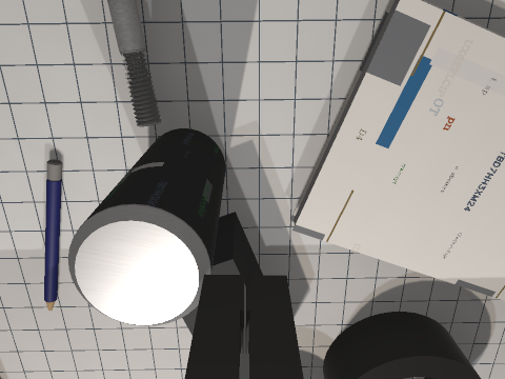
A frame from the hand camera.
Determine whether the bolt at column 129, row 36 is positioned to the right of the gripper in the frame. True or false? false
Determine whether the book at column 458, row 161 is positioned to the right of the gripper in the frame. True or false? true
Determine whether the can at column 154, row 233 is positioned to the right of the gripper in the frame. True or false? false
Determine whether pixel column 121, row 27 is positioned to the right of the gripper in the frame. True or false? false
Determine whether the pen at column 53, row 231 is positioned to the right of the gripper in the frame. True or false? false
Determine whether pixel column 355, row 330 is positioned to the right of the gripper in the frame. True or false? true
